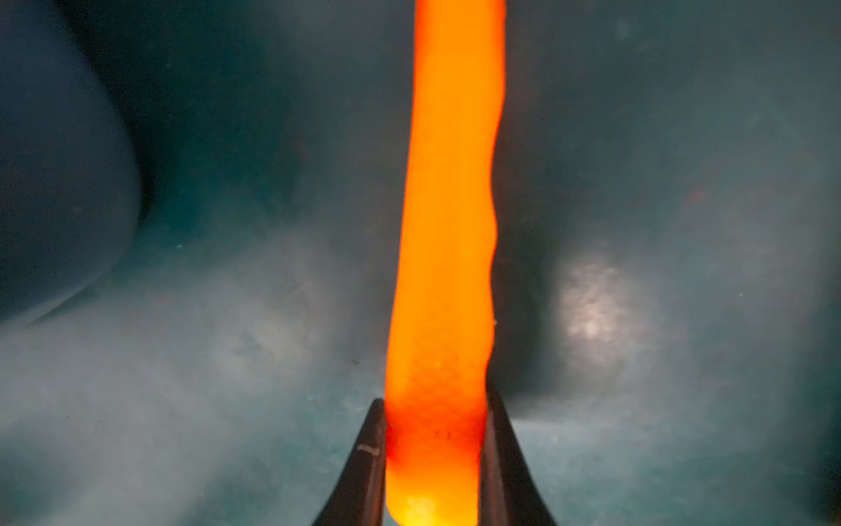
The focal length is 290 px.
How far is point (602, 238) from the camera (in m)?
0.074
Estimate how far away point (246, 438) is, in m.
0.138
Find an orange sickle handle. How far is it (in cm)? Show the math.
Position in the image: (425, 448)
Edges: (399, 258), (490, 266)
Apparent span = √((490 − 399)² + (266 − 258)²) = 91 px
Real span ≈ 2.3 cm
Distance from the camera = focal length × real span ÷ apparent span = 290 × 2.3 ÷ 91 = 7.3 cm
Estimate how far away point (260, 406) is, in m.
0.128
